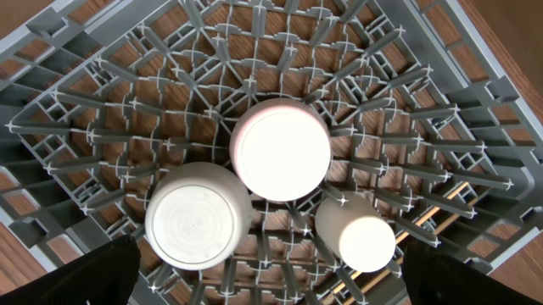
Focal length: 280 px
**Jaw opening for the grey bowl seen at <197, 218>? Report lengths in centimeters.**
10.5 cm

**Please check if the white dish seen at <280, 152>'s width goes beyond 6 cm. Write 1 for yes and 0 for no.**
1

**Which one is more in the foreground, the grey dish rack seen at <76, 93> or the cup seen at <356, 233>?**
the cup

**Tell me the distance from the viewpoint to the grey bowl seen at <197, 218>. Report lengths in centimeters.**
27.8 cm

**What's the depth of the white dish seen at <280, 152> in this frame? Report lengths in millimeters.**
277 mm

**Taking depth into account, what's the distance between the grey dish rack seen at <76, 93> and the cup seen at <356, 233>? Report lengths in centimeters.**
34.6 cm

